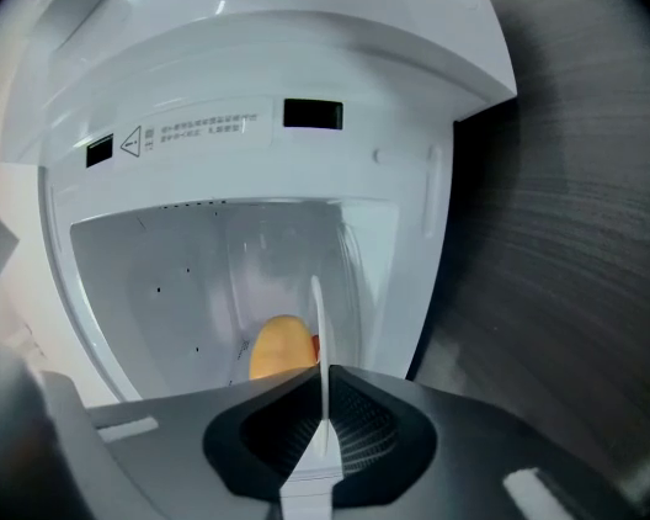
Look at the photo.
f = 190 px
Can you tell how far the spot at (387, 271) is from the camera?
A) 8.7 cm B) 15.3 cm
A) 8.7 cm

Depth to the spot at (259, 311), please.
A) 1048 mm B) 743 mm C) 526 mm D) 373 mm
D) 373 mm

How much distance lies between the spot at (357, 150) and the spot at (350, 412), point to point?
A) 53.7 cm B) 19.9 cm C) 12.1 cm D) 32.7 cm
C) 12.1 cm

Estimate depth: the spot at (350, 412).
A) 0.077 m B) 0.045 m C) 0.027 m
A) 0.077 m

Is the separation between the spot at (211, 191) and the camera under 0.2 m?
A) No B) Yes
B) Yes

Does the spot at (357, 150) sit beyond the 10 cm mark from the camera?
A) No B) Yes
A) No

